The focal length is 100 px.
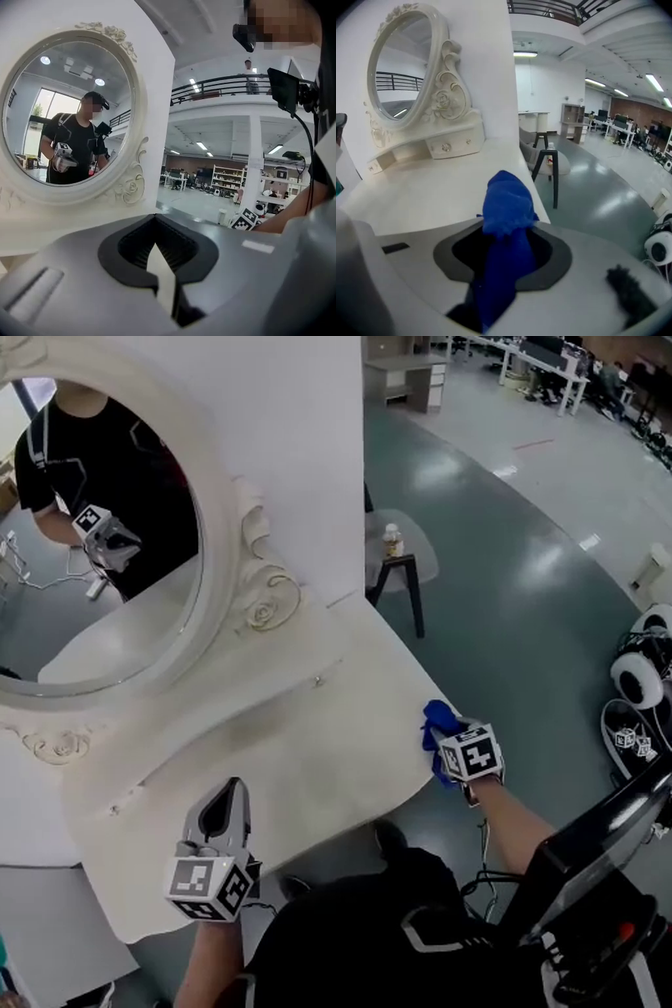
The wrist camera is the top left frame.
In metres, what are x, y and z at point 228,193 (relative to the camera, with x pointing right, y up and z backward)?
(3.459, -1.473, -5.282)

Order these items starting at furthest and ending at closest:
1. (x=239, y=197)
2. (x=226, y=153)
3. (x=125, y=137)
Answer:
(x=226, y=153)
(x=239, y=197)
(x=125, y=137)

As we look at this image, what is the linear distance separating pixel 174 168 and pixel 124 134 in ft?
17.135

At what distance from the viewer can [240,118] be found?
1875 millimetres

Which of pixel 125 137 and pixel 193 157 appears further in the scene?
pixel 193 157

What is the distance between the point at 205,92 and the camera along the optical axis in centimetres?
245.2

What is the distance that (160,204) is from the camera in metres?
3.118

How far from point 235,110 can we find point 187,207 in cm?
310.3

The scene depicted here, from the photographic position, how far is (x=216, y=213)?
3.153 m

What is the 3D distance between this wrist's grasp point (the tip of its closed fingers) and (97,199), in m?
0.288

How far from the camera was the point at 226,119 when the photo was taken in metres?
2.161

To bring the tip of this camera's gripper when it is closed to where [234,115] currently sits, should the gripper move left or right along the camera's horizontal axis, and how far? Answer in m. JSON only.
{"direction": "right", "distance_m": 1.512}

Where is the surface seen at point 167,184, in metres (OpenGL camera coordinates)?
(-0.011, -0.945, -5.566)

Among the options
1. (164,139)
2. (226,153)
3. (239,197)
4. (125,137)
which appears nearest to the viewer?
(125,137)

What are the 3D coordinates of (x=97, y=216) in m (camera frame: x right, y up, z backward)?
(-0.241, -0.176, -0.278)

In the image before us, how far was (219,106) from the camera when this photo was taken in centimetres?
203.8

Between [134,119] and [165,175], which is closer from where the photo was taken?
[134,119]

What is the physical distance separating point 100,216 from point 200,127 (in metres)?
3.578

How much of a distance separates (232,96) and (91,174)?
2873mm

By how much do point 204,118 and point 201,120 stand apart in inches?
8.66

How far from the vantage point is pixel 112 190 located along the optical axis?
1.062 feet

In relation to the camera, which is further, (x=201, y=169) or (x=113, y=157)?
(x=201, y=169)

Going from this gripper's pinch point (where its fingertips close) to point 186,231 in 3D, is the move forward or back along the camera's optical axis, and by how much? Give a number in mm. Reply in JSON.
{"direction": "back", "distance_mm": 38}

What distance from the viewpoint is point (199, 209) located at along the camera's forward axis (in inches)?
129.77

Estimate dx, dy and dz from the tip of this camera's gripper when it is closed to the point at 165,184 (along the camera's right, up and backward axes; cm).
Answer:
(-11.6, -86.0, -547.0)

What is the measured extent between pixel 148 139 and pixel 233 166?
609.6cm

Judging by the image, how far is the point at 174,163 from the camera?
5577 mm
